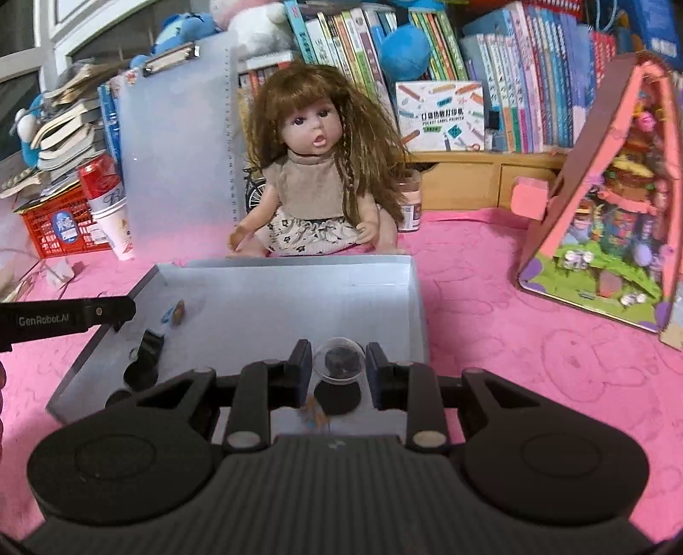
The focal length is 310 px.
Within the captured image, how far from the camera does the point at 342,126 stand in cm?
32.2

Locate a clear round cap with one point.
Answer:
(340, 359)

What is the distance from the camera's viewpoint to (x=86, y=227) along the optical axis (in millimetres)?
487

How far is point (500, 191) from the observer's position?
0.39 m

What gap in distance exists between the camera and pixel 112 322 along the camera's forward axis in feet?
0.54

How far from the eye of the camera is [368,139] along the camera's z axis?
332 millimetres

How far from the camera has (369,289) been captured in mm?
307

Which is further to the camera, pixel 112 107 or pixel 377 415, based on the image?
pixel 112 107

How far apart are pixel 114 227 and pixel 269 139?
11.90 inches

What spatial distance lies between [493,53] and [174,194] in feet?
1.57

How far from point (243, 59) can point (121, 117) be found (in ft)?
0.74

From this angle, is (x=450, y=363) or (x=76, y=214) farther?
(x=76, y=214)

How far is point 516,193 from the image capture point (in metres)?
0.27

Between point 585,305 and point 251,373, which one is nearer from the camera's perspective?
point 251,373

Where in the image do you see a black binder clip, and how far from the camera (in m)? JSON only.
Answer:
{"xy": [150, 347], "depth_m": 0.255}

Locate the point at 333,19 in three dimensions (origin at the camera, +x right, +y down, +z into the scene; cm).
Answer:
(-0.5, -36.4, 35.4)

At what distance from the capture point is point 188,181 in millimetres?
393

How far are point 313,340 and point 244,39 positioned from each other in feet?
1.34

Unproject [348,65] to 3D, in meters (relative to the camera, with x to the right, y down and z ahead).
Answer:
(0.016, -0.297, 0.388)
